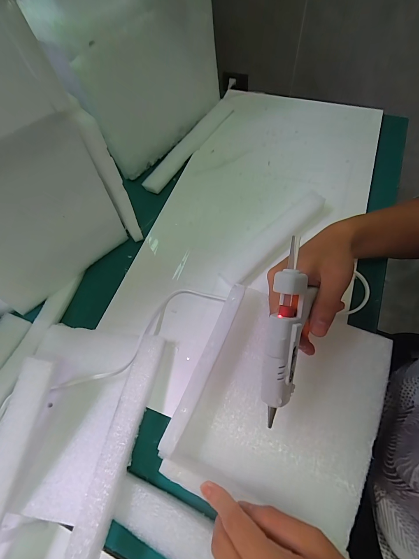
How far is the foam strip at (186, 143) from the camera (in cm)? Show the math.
Endpoints: (230, 100), (147, 190)
Real span ≈ 22.8 cm
Span in pixels = √((230 − 147)² + (190 − 100)²) = 122 px
Focal length ≈ 270 px
Distance = focal length × real span ÷ span in pixels = 270 × 22.8 ÷ 122 = 50.5 cm
